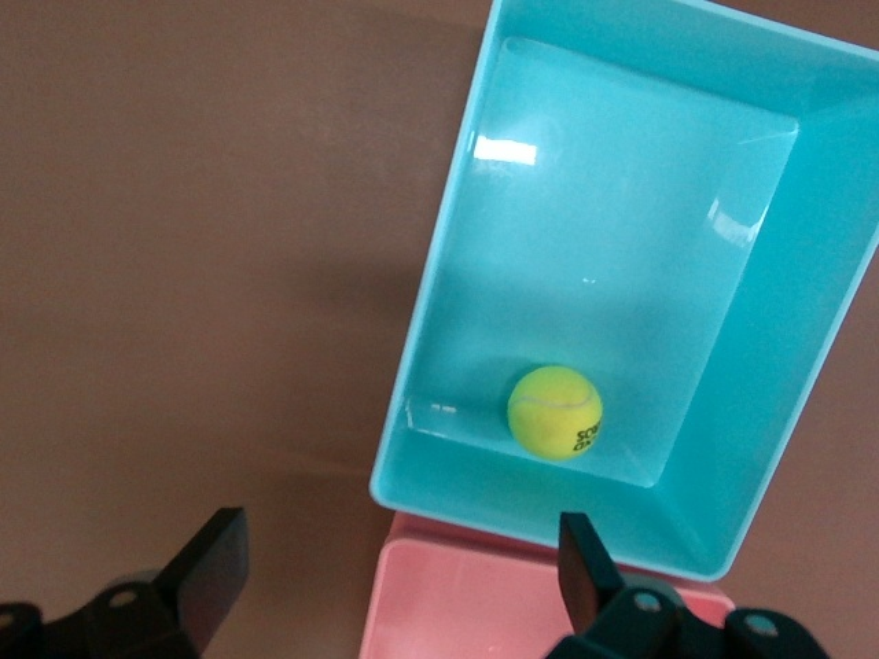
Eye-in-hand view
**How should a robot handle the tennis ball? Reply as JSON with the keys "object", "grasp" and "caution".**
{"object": "tennis ball", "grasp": "close the jaws on opposite sides, around its middle", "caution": "it can roll away if nudged"}

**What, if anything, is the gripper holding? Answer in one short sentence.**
The gripper is not holding anything.

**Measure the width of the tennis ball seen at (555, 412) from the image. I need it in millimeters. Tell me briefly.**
About 67 mm, judging by the image.

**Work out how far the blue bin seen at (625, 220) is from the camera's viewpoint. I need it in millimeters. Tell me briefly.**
That's 390 mm.

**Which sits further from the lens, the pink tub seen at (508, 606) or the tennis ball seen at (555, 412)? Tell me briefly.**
Looks like the pink tub.

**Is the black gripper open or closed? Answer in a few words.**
It is open.

